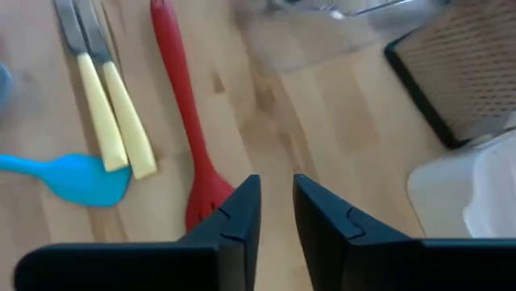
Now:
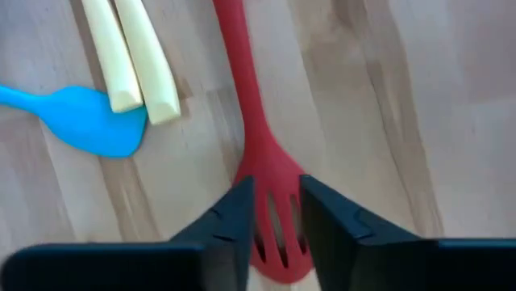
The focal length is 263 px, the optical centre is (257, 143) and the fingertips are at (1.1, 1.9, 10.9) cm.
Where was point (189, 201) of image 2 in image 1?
[159, 237]
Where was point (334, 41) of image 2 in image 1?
[258, 121]
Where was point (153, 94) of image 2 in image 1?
[137, 156]
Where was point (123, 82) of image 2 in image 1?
[115, 149]
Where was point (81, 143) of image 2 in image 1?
[75, 196]
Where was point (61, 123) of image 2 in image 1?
[62, 180]
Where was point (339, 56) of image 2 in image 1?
[262, 130]
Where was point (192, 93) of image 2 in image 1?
[163, 156]
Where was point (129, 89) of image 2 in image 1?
[119, 154]
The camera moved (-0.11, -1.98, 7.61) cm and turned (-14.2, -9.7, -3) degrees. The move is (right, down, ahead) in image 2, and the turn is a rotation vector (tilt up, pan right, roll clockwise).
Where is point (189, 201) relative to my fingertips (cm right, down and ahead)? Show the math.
Match in image 1: (159, 237)
Lens distortion: small
Corrected for the turn = (159, 237) rotated by (14.2, 9.7, 3) degrees = (208, 162)
Disparity in y = 162 - 201 = -39 px
Pixels from centre = 162 - 143 = 19 px
Depth = (focal length * move down - pixels from centre * move ahead) / disparity = (263 * (-1.98) - 19 * 7.61) / (-39) = (-520.74 - 144.59) / (-39) = -665.33 / (-39) = 17.1 cm
Right of the camera = (x - centre x) * depth / focal length = (189 - 257) * 17.1 / 263 = -4.4 cm
Down from the camera = (y - centre y) * depth / focal length = (201 - 143) * 17.1 / 263 = 3.8 cm
Offset = (right, down, depth) - fingertips = (-4.4, 3.8, 17.1) - (1.1, 1.9, 10.9) = (-5.5, 1.9, 6.2) cm
Would closing now pinch that exact spot? no
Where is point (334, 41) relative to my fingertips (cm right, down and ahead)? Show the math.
Match in image 1: (258, 121)
Lens distortion: small
Corrected for the turn = (258, 121) rotated by (14.2, 9.7, 3) degrees = (308, 53)
Disparity in x = 308 - 334 = -26 px
Pixels from centre = 308 - 257 = 51 px
Depth = (focal length * move right - pixels from centre * move ahead) / disparity = (263 * (-0.11) - 51 * 7.61) / (-26) = (-28.93 - 388.11) / (-26) = -417.04 / (-26) = 16.0 cm
Right of the camera = (x - centre x) * depth / focal length = (334 - 257) * 16.0 / 263 = 4.7 cm
Down from the camera = (y - centre y) * depth / focal length = (41 - 143) * 16.0 / 263 = -6.2 cm
Offset = (right, down, depth) - fingertips = (4.7, -6.2, 16.0) - (1.1, 1.9, 10.9) = (3.6, -8.1, 5.1) cm
Would closing now pinch that exact spot? no
